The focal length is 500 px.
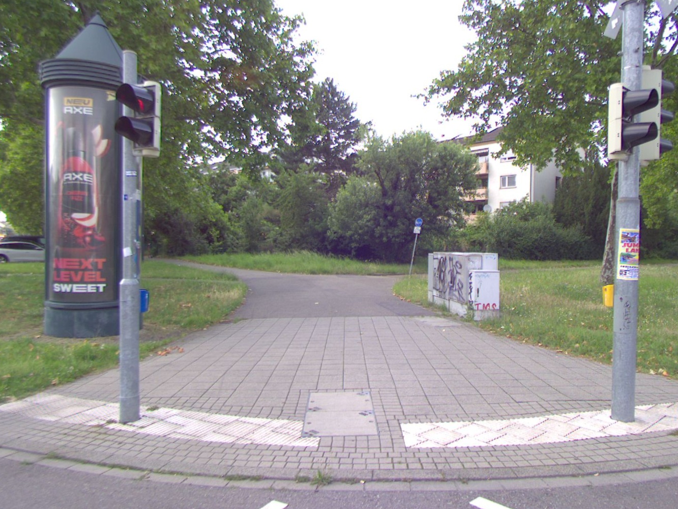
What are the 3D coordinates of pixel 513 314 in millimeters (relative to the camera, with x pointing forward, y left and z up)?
(10154, -3598, -1184)

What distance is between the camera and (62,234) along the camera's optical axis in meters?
8.59

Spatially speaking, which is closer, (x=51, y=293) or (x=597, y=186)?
(x=51, y=293)

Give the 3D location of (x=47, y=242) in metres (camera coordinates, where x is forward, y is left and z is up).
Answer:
(8.77, 4.84, 0.19)

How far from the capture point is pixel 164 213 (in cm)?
4466

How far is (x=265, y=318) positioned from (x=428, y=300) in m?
4.29

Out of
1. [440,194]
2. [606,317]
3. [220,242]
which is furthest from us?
[220,242]

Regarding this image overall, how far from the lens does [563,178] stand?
50844mm

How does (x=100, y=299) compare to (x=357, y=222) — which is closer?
(x=100, y=299)

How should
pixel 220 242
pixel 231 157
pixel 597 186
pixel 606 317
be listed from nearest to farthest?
pixel 606 317
pixel 231 157
pixel 220 242
pixel 597 186

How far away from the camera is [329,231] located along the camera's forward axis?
32501 mm

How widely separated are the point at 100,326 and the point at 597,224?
47.3 meters

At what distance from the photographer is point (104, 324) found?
342 inches

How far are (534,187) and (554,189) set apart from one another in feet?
13.3

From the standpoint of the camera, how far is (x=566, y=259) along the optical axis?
136 ft

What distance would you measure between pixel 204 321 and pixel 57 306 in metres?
2.95

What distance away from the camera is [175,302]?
13278 mm

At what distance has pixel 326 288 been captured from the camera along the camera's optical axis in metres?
18.3

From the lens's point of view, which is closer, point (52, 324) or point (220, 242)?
point (52, 324)

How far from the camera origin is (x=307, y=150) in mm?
47077

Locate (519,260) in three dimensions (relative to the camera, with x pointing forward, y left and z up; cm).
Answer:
(3867, -1415, -47)

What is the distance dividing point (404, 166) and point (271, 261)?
9.51m

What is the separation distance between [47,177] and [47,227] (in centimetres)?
80
